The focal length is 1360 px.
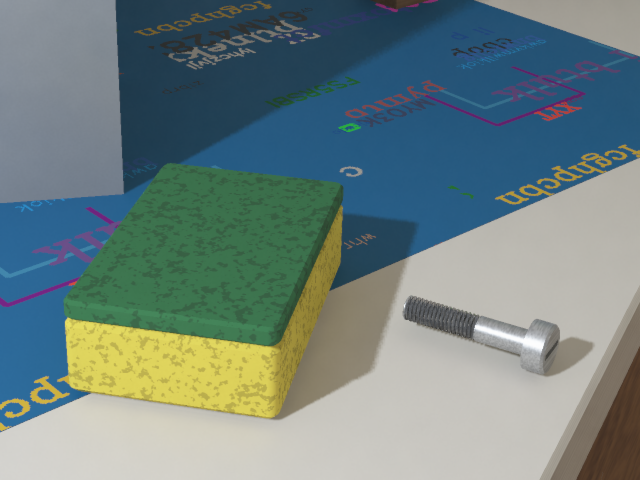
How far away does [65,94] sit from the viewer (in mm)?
468

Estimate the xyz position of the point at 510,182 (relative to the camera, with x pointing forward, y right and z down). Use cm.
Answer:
(50.9, 7.1, -2.2)

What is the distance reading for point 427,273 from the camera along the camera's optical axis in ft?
1.46

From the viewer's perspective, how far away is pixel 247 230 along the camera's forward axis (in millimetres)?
404

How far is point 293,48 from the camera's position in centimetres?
63.0

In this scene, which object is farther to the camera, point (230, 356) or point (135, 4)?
point (135, 4)

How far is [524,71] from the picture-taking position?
612 mm

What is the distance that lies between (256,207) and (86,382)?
79 millimetres

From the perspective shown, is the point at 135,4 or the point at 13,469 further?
the point at 135,4

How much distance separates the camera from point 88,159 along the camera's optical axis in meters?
0.48

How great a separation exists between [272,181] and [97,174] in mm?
82

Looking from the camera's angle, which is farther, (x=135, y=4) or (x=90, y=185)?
(x=135, y=4)

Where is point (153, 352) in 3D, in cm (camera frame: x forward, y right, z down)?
(36.6, -4.5, 3.0)

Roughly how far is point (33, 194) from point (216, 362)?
5.86 inches

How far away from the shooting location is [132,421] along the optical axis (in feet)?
1.21

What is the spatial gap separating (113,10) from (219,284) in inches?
5.09

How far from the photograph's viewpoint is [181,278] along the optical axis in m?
0.38
